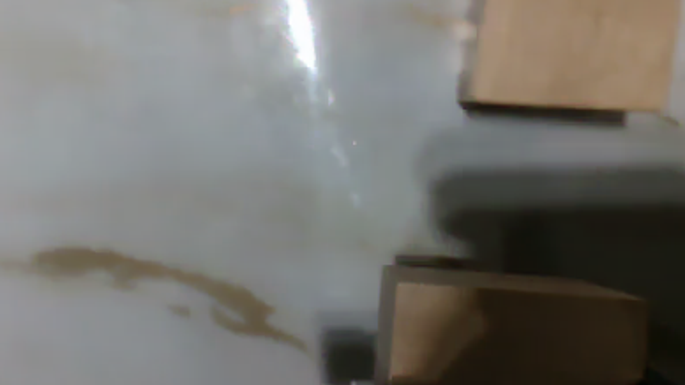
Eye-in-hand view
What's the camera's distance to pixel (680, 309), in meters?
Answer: Depth: 0.304 m.
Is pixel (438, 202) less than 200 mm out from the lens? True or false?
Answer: false
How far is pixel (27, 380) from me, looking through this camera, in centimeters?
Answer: Depth: 31.4 cm.
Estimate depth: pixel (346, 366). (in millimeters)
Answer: About 310 mm.
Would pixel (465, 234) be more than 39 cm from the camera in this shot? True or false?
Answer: false
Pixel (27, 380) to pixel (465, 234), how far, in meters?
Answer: The distance is about 0.179 m.
